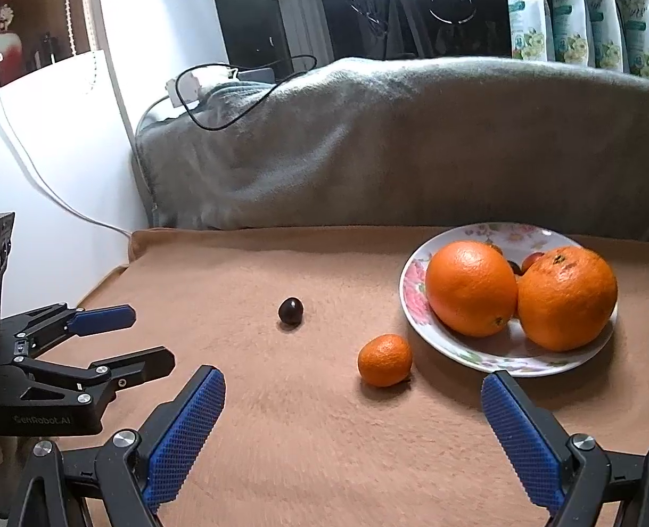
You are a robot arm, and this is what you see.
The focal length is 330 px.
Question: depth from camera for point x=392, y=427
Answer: 0.182 m

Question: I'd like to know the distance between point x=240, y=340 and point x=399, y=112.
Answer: 0.256 m

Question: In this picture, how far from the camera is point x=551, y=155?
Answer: 0.239 m

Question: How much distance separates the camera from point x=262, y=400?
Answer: 0.226 m

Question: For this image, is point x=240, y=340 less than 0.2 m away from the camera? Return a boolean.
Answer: false

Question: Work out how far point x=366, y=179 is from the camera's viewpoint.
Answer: 0.324 m

